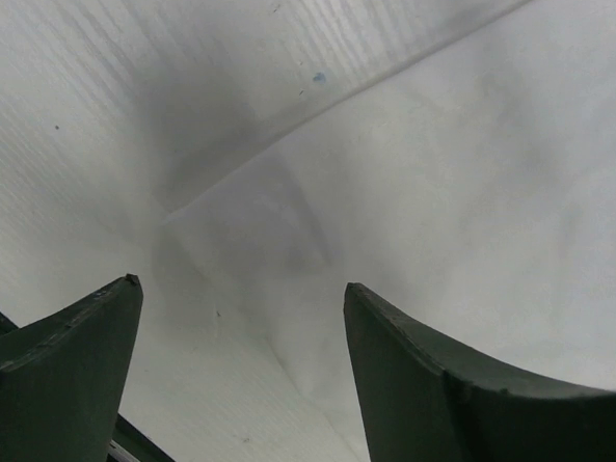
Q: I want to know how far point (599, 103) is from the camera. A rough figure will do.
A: 15 centimeters
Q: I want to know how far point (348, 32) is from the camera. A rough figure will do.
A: 13 centimeters
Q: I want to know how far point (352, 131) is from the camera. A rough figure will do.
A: 15 centimeters
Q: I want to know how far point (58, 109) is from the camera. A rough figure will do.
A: 13 centimeters
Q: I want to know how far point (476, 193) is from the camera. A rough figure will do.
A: 16 centimeters
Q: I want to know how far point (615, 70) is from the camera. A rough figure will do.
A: 15 centimeters
